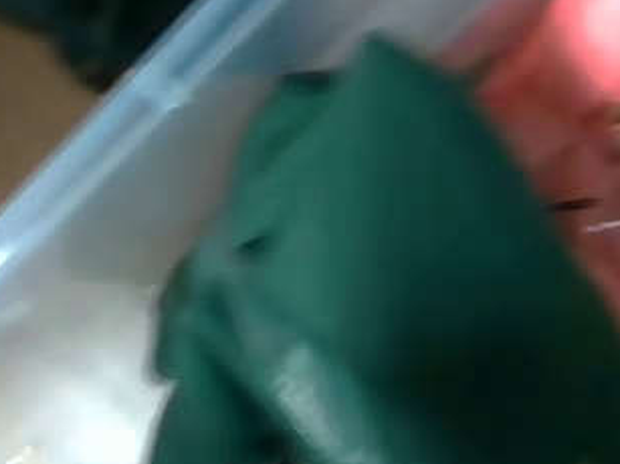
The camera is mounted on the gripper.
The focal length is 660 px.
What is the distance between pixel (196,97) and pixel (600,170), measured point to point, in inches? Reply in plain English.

The real-world distance between pixel (196,97) and pixel (600,170) is approximately 4.5 inches.

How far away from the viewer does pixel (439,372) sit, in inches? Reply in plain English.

The camera sees pixel (439,372) at a depth of 4.1 inches.

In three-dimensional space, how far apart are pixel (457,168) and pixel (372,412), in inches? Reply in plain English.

Between pixel (457,168) and pixel (372,412), the distance is 1.6 inches.

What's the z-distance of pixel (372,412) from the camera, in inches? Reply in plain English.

Pixel (372,412) sits 4.3 inches from the camera.

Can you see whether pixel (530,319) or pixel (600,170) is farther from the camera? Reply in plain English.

Between pixel (530,319) and pixel (600,170), the greater distance from the camera belongs to pixel (600,170).

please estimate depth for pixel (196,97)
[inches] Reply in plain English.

Looking through the camera, pixel (196,97) is about 4.2 inches away.

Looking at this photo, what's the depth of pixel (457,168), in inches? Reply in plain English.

Along the camera's viewing axis, pixel (457,168) is 4.0 inches out.

